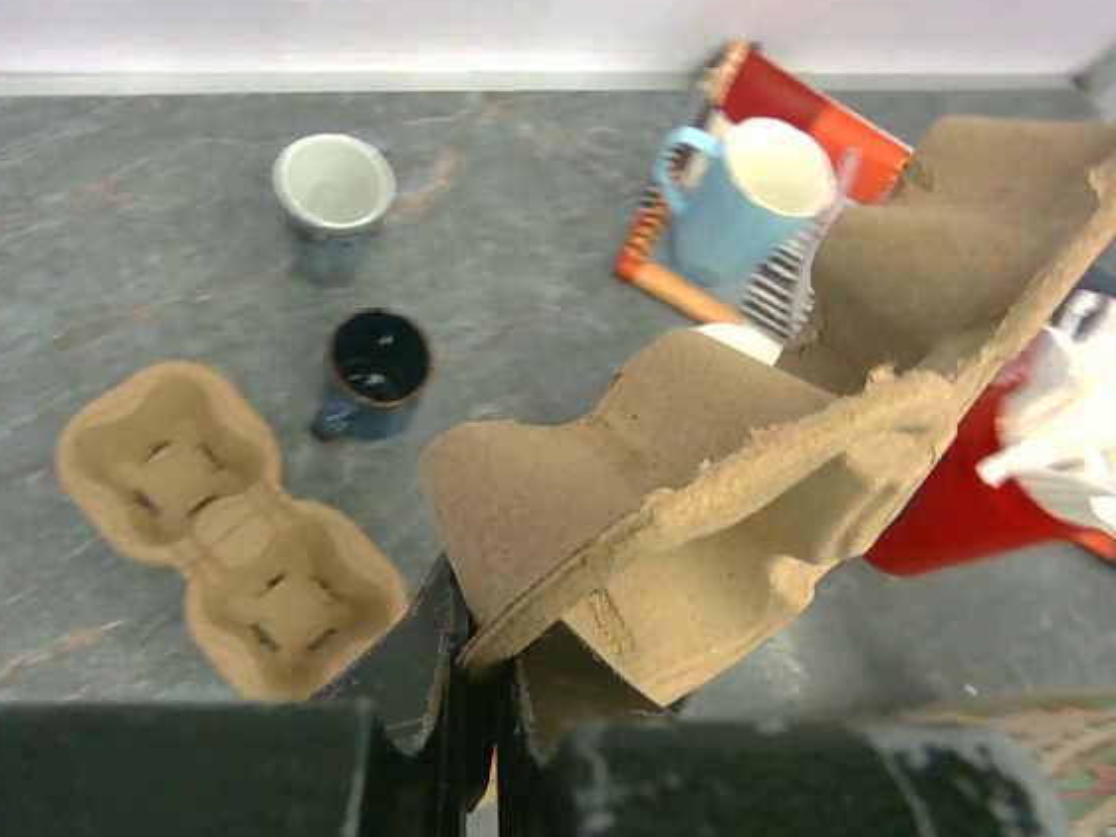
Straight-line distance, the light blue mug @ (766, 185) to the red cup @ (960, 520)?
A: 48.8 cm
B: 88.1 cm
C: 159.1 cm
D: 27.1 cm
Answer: D
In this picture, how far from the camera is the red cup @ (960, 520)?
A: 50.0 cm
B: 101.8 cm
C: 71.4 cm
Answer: A
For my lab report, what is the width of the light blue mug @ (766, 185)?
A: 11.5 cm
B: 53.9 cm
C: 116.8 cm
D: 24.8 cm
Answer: A
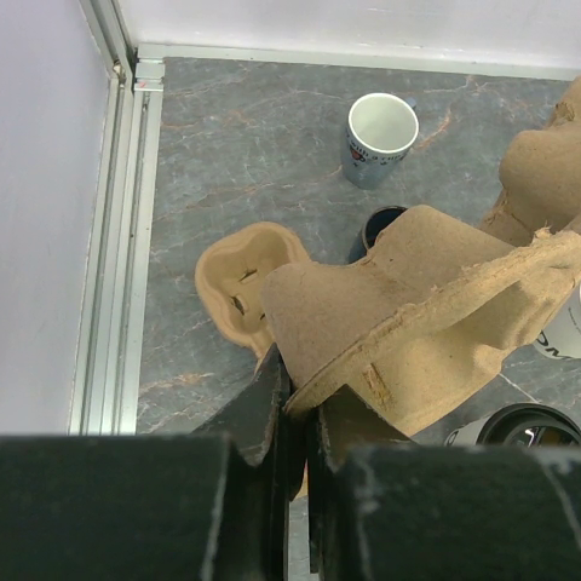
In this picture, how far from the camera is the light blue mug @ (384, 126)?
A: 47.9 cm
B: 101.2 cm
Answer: A
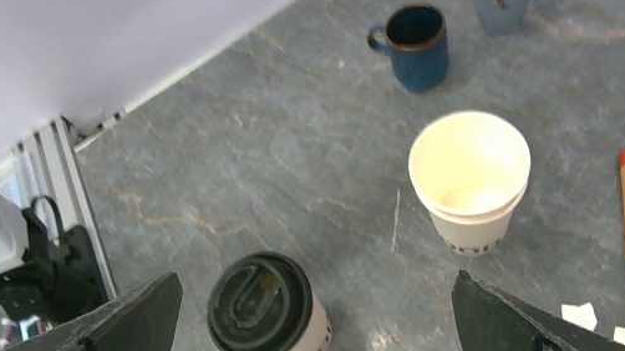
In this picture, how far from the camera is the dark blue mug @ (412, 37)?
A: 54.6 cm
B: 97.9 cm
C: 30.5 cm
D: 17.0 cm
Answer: A
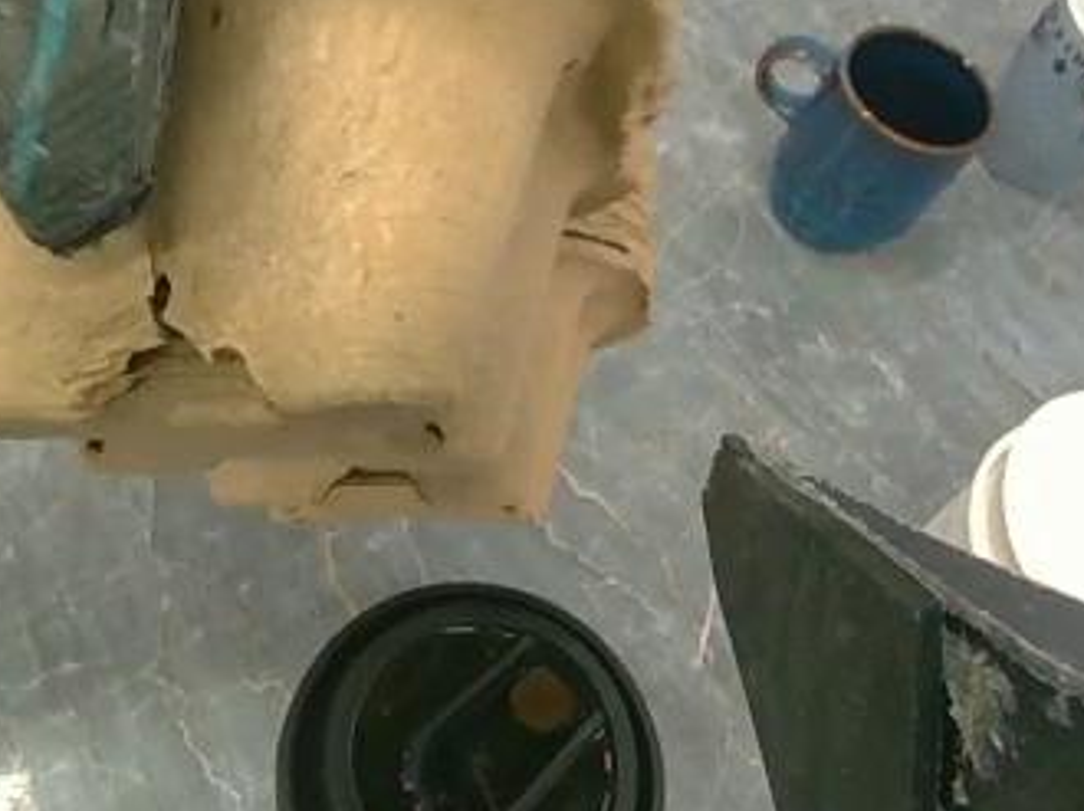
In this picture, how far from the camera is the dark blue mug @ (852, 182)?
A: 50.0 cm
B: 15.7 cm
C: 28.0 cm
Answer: A
